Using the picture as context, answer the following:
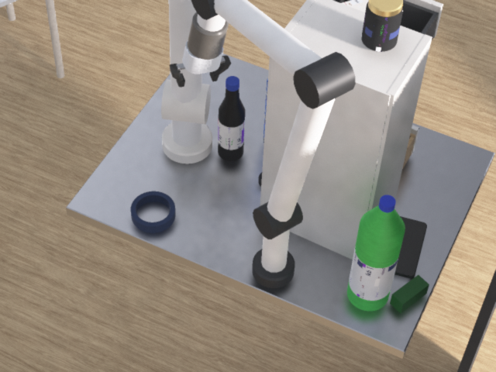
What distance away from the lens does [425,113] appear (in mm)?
3808

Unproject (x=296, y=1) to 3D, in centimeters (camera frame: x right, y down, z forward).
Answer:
(19.4, -73.7, 417.7)

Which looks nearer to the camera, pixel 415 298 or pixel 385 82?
pixel 385 82

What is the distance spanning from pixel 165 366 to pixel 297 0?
1.728 m

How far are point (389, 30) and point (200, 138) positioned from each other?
25.93 inches

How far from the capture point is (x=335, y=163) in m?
2.045

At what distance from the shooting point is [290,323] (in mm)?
3223

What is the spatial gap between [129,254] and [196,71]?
1442 millimetres

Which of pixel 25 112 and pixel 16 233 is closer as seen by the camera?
pixel 16 233

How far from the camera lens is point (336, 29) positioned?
1947mm

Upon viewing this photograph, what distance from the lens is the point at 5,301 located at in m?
3.243

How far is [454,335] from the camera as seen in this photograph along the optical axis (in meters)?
3.213

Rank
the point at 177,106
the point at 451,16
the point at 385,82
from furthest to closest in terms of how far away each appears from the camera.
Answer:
the point at 451,16 > the point at 177,106 > the point at 385,82

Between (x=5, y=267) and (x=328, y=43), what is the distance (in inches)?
69.13

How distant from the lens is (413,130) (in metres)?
2.357

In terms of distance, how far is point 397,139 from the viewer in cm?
203.7

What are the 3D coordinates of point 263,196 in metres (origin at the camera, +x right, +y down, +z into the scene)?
(0.032, 0.022, 2.240)
